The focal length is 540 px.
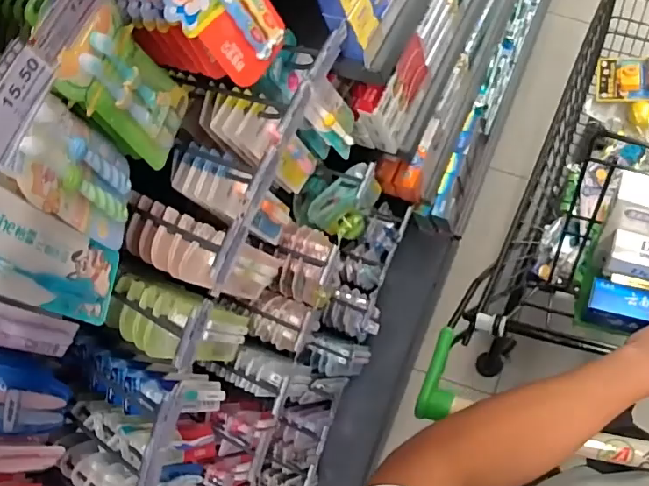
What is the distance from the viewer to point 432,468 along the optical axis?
374mm

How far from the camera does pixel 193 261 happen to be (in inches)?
23.23

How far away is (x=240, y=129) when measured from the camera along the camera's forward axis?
0.610 meters

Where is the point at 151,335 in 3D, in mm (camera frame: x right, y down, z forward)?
(-195, 103, 565)

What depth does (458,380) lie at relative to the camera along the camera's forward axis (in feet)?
4.236

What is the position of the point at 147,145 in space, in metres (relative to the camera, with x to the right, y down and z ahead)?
(-0.173, -0.083, 0.490)

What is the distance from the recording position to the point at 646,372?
40.5cm

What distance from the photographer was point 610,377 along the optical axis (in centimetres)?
40.4

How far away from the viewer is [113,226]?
47.3 centimetres

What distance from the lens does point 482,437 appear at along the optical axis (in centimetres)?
37.4

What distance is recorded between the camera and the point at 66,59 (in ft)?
1.206
